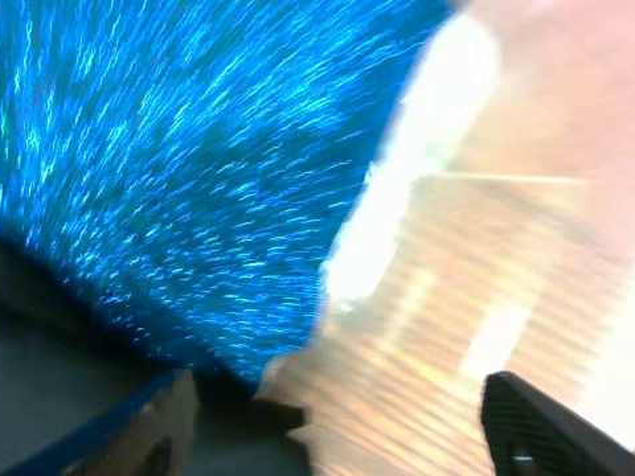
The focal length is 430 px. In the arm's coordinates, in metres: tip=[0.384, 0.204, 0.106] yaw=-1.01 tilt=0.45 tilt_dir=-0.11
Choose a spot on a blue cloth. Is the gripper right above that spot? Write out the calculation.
Blue cloth: pixel (151, 131)
Going straight down, the gripper lands at: (268, 289)
Gap right in the picture ≈ -0.052 m
Gap up in the picture ≈ 0.074 m
Picture right, in the arm's axes = (cos(yaw), sin(yaw)) = (cos(-1.01), sin(-1.01)) = (0.532, -0.847)
Picture up, in the arm's axes = (-sin(yaw), cos(yaw)) = (0.847, 0.532)
Move = gap right * picture right + gap up * picture up = -0.052 * (0.532, -0.847) + 0.074 * (0.847, 0.532) = (0.035, 0.083) m
Target = tip + move = (0.384, 0.204) + (0.035, 0.083) = (0.419, 0.287) m
Distance to move = sqrt(0.035^2 + 0.083^2) = 0.090 m
Lined up (within 0.02 m)? 0.090 >= 0.02, so no
